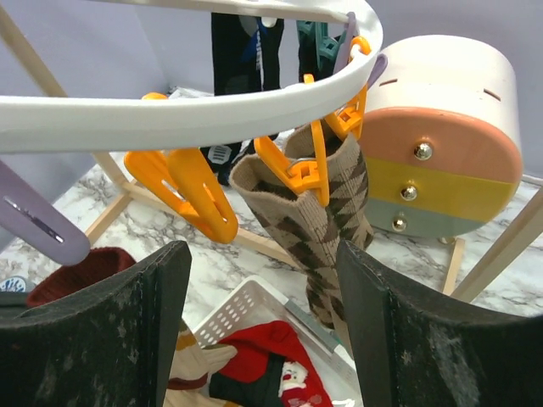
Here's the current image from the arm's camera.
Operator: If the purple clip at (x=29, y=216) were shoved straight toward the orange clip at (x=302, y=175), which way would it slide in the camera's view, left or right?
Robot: right
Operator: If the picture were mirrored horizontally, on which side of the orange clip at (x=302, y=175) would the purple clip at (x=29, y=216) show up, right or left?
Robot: right
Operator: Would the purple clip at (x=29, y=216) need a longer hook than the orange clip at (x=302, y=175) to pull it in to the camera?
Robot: no
